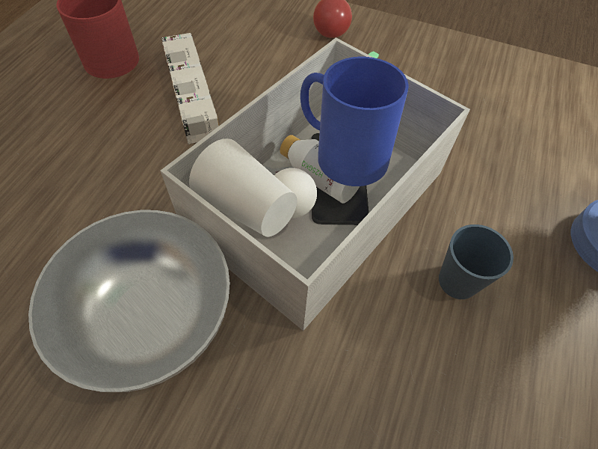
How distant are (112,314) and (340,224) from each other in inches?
11.43

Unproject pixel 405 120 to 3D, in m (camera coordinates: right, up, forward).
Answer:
(0.143, 0.140, 0.603)

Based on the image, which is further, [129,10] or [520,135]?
[129,10]

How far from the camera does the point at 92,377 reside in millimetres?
437

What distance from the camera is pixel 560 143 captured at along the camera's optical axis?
66.9cm

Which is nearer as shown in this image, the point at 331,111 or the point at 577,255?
the point at 331,111

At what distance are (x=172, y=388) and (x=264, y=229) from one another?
0.636ft

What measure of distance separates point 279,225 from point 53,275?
0.799 ft

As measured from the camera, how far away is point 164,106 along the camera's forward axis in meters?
0.686

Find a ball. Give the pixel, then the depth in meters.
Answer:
(332, 17), 0.735 meters

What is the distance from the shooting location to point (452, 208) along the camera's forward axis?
1.969 ft

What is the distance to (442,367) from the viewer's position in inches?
19.21

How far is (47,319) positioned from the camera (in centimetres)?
45.6

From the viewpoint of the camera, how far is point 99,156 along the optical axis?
0.630m

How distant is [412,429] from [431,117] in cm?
36.5

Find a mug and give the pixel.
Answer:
[355,129]

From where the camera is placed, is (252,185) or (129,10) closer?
(252,185)

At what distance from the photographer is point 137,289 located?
522 mm

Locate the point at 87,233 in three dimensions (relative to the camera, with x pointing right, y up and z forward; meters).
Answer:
(-0.231, -0.009, 0.492)
